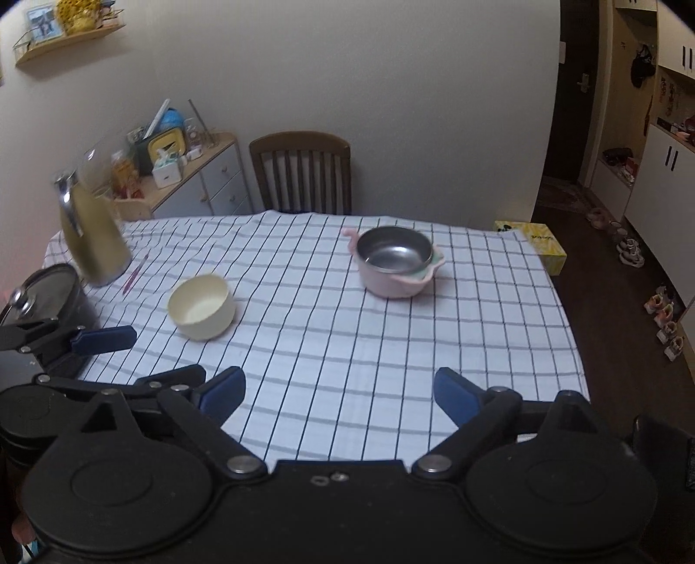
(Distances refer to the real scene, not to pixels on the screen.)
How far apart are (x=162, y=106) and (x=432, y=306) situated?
1.269m

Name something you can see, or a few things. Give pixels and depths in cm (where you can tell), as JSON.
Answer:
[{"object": "yellow tissue box", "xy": [537, 245]}, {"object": "black lidded pot", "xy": [48, 300]}, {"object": "yellow-green kettle", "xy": [94, 239], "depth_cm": 54.1}, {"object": "cream bowl", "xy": [202, 311]}]

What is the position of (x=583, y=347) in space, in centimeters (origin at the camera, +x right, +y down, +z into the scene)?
(111.9, 24.1, 117.5)

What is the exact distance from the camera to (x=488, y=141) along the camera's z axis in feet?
3.352

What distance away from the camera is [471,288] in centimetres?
51.3

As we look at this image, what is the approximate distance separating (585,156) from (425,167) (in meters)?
2.232

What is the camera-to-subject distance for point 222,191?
116.2 centimetres

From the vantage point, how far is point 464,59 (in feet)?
2.707

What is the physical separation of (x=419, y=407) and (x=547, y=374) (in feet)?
0.641

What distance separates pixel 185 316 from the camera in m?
0.499

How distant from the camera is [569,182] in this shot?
232.0cm

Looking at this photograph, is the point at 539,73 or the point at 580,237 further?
the point at 580,237

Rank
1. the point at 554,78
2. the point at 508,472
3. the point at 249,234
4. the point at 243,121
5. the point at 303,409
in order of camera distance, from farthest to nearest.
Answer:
the point at 243,121 → the point at 554,78 → the point at 249,234 → the point at 303,409 → the point at 508,472

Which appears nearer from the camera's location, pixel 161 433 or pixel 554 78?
pixel 161 433

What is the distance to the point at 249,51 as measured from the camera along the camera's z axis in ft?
2.995

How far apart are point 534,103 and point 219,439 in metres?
1.302

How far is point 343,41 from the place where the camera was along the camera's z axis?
0.862m

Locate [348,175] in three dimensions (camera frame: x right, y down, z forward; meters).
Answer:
(0.027, -0.433, 1.111)
